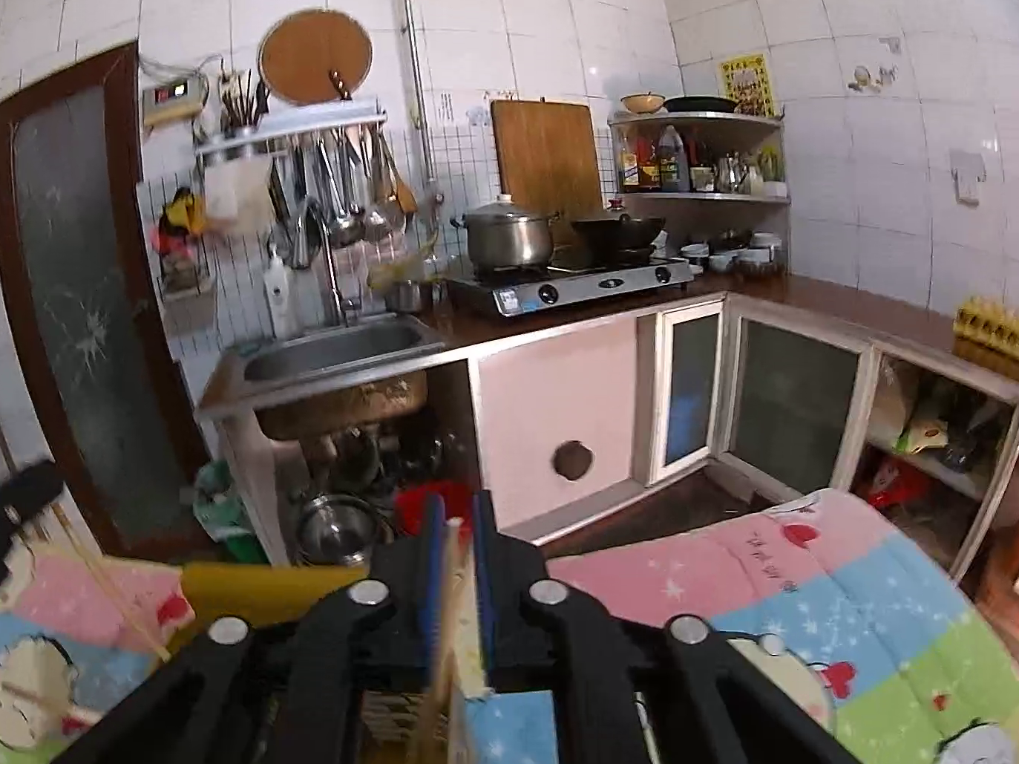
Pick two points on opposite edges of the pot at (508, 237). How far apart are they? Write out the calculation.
Real size ≈ 19.4 cm
Edge pixels: (492, 202), (524, 266)
Size in pixels = √((524 − 492)² + (266 − 202)²) = 72 px
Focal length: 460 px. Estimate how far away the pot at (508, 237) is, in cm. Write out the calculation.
Distance from the camera = focal length × real size / size in pixels = 460 × 19.4 / 72 = 123.9 cm
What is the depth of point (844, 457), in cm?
94.1
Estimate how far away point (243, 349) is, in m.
1.271
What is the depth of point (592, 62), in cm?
148.4
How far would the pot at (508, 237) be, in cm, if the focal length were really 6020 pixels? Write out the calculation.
Distance from the camera = focal length × real size / size in pixels = 6020 × 19.4 / 72 = 1622.1 cm
